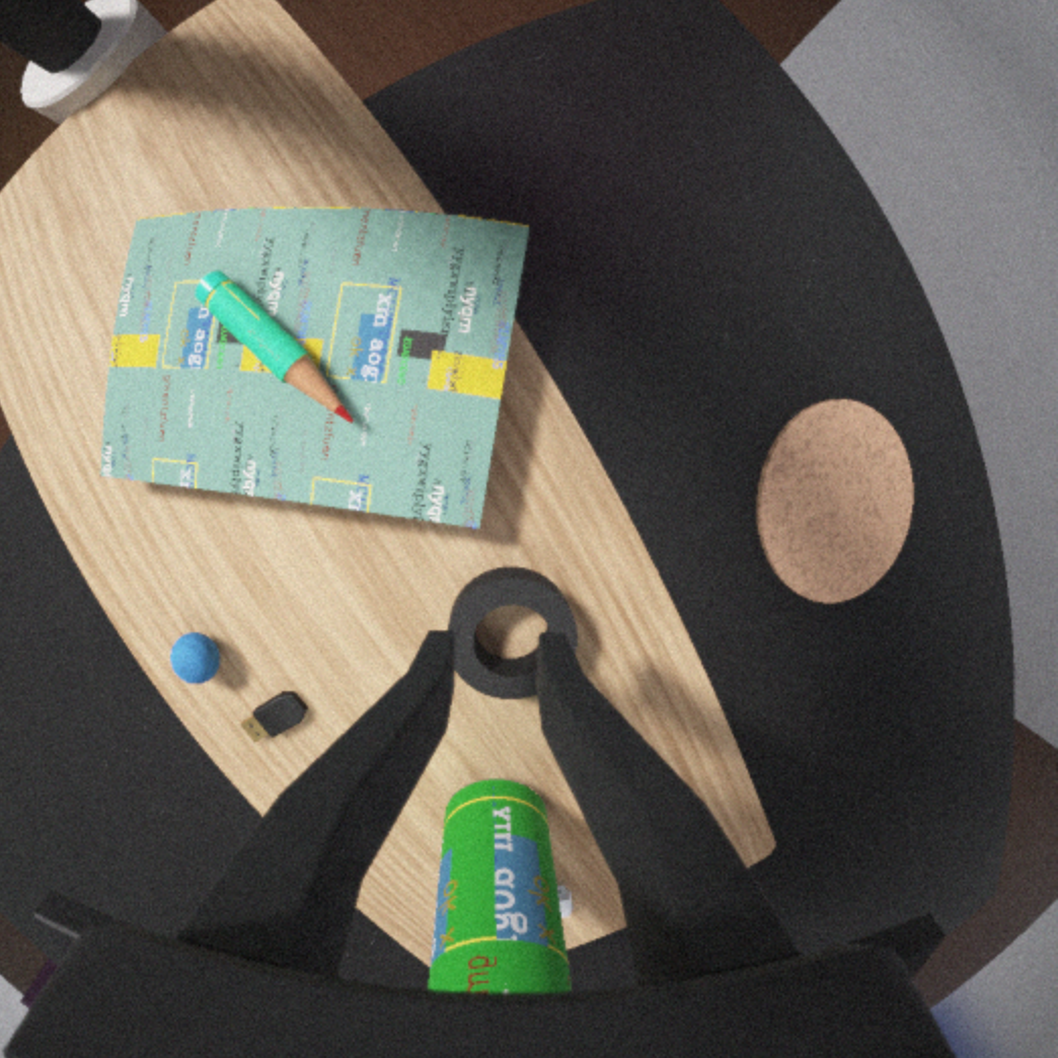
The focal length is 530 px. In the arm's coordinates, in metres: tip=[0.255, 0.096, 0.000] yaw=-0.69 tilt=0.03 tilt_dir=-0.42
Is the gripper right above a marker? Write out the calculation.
Marker: at (266, 339)
Spot straight below the gripper: (493, 597)
Error right in the picture ≈ -0.084 m
Error up in the picture ≈ 0.106 m
Picture right, in the arm's axes = (cos(yaw), sin(yaw)) = (cos(-0.69), sin(-0.69)) = (0.771, -0.637)
Picture up, in the arm's axes = (-sin(yaw), cos(yaw)) = (0.637, 0.771)
Move = error right × picture right + error up × picture up = -0.084 × (0.771, -0.637) + 0.106 × (0.637, 0.771) = (0.003, 0.135) m
New position = tip + move = (0.255, 0.096) + (0.003, 0.135) = (0.258, 0.231) m
Length of the move = √(0.003² + 0.135²) = 0.135 m
Lined up (within 0.02 m)? 0.135 ≥ 0.02, so no
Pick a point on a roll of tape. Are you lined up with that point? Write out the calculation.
Roll of tape: at (487, 596)
Spot straight below the gripper: (493, 597)
Error right in the picture ≈ -0.004 m
Error up in the picture ≈ 0.006 m
Picture right, in the arm's axes = (cos(yaw), sin(yaw)) = (cos(-0.69), sin(-0.69)) = (0.771, -0.637)
Picture up, in the arm's axes = (-sin(yaw), cos(yaw)) = (0.637, 0.771)
Move = error right × picture right + error up × picture up = -0.004 × (0.771, -0.637) + 0.006 × (0.637, 0.771) = (0.001, 0.007) m
New position = tip + move = (0.255, 0.096) + (0.001, 0.007) = (0.256, 0.103) m
Length of the move = √(0.001² + 0.007²) = 0.007 m
Lined up (within 0.02 m)? 0.007 < 0.02, so yes
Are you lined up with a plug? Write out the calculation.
Plug: at (276, 716)
Spot straight below the gripper: (493, 597)
Error right in the picture ≈ -0.105 m
Error up in the picture ≈ -0.061 m
Picture right, in the arm's axes = (cos(yaw), sin(yaw)) = (cos(-0.69), sin(-0.69)) = (0.771, -0.637)
Picture up, in the arm's axes = (-sin(yaw), cos(yaw)) = (0.637, 0.771)
Move = error right × picture right + error up × picture up = -0.105 × (0.771, -0.637) + (-0.061) × (0.637, 0.771) = (-0.120, 0.020) m
New position = tip + move = (0.255, 0.096) + (-0.120, 0.020) = (0.135, 0.116) m
Length of the move = √((-0.120)² + 0.020²) = 0.122 m
Lined up (within 0.02 m)? 0.122 ≥ 0.02, so no
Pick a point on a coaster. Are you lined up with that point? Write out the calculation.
Coaster: at (834, 501)
Spot straight below the gripper: (493, 597)
Error right in the picture ≈ 0.161 m
Error up in the picture ≈ 0.049 m
Picture right, in the arm's axes = (cos(yaw), sin(yaw)) = (cos(-0.69), sin(-0.69)) = (0.771, -0.637)
Picture up, in the arm's axes = (-sin(yaw), cos(yaw)) = (0.637, 0.771)
Move = error right × picture right + error up × picture up = 0.161 × (0.771, -0.637) + 0.049 × (0.637, 0.771) = (0.155, -0.065) m
New position = tip + move = (0.255, 0.096) + (0.155, -0.065) = (0.410, 0.031) m
Length of the move = √(0.155² + (-0.065)²) = 0.168 m
Lined up (within 0.02 m)? 0.168 ≥ 0.02, so no
